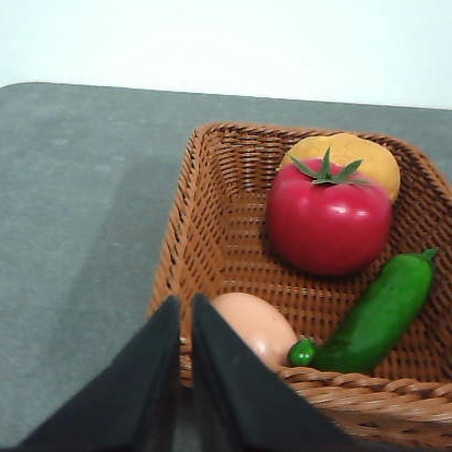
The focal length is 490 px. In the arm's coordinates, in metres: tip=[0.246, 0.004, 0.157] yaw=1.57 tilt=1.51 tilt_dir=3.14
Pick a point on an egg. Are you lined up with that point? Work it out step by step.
Egg: at (256, 328)
Where the gripper would land if it went straight down: below the picture
Error right in the picture ≈ 0.037 m
Error up in the picture ≈ 0.094 m
Picture right, in the arm's axes = (cos(yaw), sin(yaw)) = (cos(1.57), sin(1.57)) = (0.001, 1.000)
Picture up, in the arm's axes = (-sin(yaw), cos(yaw)) = (-1.000, 0.001)
Move = error right * picture right + error up * picture up = 0.037 * (0.001, 1.000) + 0.094 * (-1.000, 0.001) = (-0.094, 0.037) m
New position = tip + move = (0.246, 0.004) + (-0.094, 0.037) = (0.152, 0.041) m
Length of the move = sqrt((-0.094)^2 + 0.037^2) = 0.101 m
Lined up (within 0.02 m)? 0.101 >= 0.02, so no
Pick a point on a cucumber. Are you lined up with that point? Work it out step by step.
Cucumber: at (375, 311)
Where the gripper would land if it went straight down: below the picture
Error right in the picture ≈ 0.108 m
Error up in the picture ≈ 0.124 m
Picture right, in the arm's axes = (cos(yaw), sin(yaw)) = (cos(1.57), sin(1.57)) = (0.001, 1.000)
Picture up, in the arm's axes = (-sin(yaw), cos(yaw)) = (-1.000, 0.001)
Move = error right * picture right + error up * picture up = 0.108 * (0.001, 1.000) + 0.124 * (-1.000, 0.001) = (-0.124, 0.108) m
New position = tip + move = (0.246, 0.004) + (-0.124, 0.108) = (0.122, 0.112) m
Length of the move = sqrt((-0.124)^2 + 0.108^2) = 0.164 m
Lined up (within 0.02 m)? 0.164 >= 0.02, so no
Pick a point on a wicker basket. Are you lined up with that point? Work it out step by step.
Wicker basket: at (211, 211)
Where the gripper would land if it went straight down: below the picture
Error right in the picture ≈ 0.022 m
Error up in the picture ≈ 0.227 m
Picture right, in the arm's axes = (cos(yaw), sin(yaw)) = (cos(1.57), sin(1.57)) = (0.001, 1.000)
Picture up, in the arm's axes = (-sin(yaw), cos(yaw)) = (-1.000, 0.001)
Move = error right * picture right + error up * picture up = 0.022 * (0.001, 1.000) + 0.227 * (-1.000, 0.001) = (-0.227, 0.022) m
New position = tip + move = (0.246, 0.004) + (-0.227, 0.022) = (0.019, 0.026) m
Length of the move = sqrt((-0.227)^2 + 0.022^2) = 0.228 m
Lined up (within 0.02 m)? 0.228 >= 0.02, so no
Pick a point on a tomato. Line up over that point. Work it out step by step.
Tomato: at (329, 218)
Where the gripper would land if it went straight down: below the picture
Error right in the picture ≈ 0.090 m
Error up in the picture ≈ 0.172 m
Picture right, in the arm's axes = (cos(yaw), sin(yaw)) = (cos(1.57), sin(1.57)) = (0.001, 1.000)
Picture up, in the arm's axes = (-sin(yaw), cos(yaw)) = (-1.000, 0.001)
Move = error right * picture right + error up * picture up = 0.090 * (0.001, 1.000) + 0.172 * (-1.000, 0.001) = (-0.172, 0.090) m
New position = tip + move = (0.246, 0.004) + (-0.172, 0.090) = (0.074, 0.094) m
Length of the move = sqrt((-0.172)^2 + 0.090^2) = 0.194 m
Lined up to begin with (within 0.02 m)? 0.194 >= 0.02, so no
